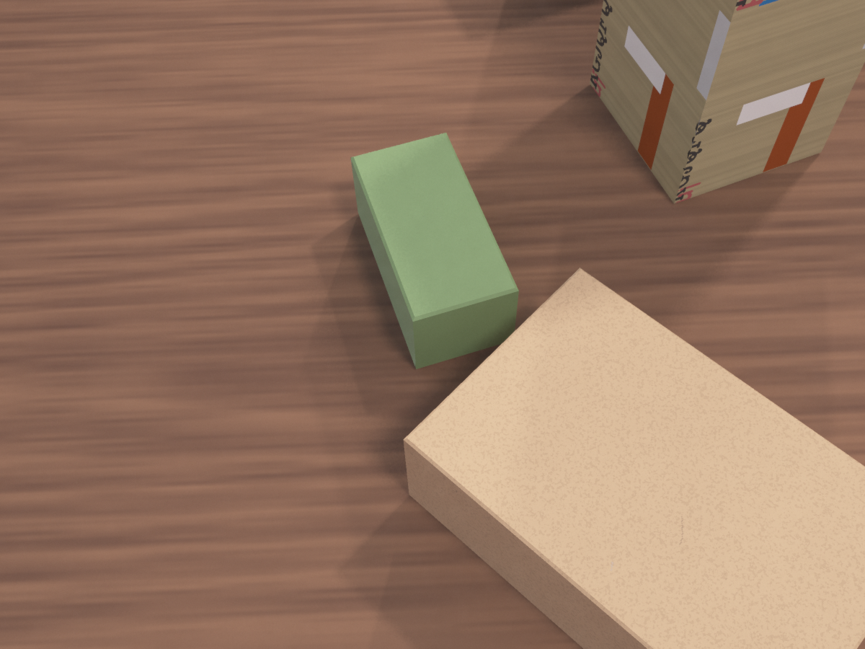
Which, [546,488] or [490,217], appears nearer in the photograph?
[546,488]

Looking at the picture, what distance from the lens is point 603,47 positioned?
14.76 inches

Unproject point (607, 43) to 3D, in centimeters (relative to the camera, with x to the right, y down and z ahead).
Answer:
(6.8, -10.9, 37.1)

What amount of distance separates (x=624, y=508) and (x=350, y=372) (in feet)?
0.370

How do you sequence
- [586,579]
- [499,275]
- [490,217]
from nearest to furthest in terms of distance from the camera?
1. [586,579]
2. [499,275]
3. [490,217]

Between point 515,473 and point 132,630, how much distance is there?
0.125 meters

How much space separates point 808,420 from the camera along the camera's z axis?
1.035 ft

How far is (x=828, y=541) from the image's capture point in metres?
0.250

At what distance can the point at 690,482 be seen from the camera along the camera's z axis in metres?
0.259

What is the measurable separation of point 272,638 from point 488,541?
2.78 inches

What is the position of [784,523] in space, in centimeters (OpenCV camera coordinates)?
(9.4, 5.3, 25.2)

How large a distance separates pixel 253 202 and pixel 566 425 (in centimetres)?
16.5

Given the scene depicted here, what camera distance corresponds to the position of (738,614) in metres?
0.240

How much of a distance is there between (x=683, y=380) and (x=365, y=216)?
0.132 m

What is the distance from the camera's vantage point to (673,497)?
0.843 feet

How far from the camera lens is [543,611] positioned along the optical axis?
0.924 ft

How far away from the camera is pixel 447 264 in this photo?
31.1cm

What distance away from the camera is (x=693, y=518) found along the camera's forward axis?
0.832 feet

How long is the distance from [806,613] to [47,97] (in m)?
0.346

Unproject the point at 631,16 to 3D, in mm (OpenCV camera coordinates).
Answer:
(72, -112, 346)

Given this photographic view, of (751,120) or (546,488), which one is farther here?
(751,120)

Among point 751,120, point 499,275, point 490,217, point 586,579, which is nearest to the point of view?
point 586,579

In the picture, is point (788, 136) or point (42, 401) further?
point (788, 136)
